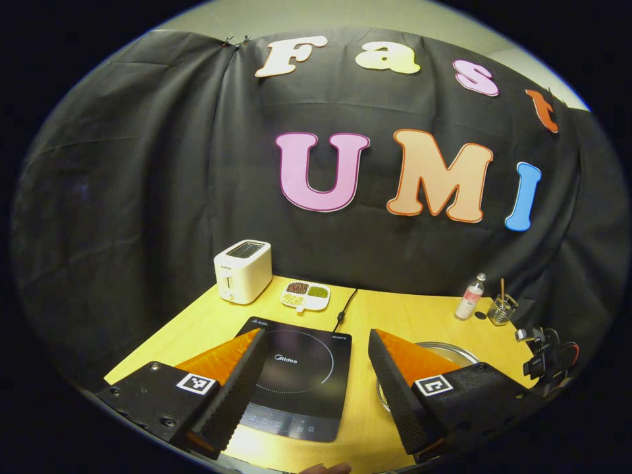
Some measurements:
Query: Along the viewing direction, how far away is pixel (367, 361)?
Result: Its depth is about 0.405 metres.
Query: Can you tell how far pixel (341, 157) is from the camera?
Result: Looks like 0.611 metres.
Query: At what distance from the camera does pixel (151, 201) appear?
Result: Roughly 0.577 metres from the viewpoint.
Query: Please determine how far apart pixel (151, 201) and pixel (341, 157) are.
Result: Just about 0.682 metres.
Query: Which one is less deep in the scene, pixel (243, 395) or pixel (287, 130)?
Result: That's pixel (243, 395).
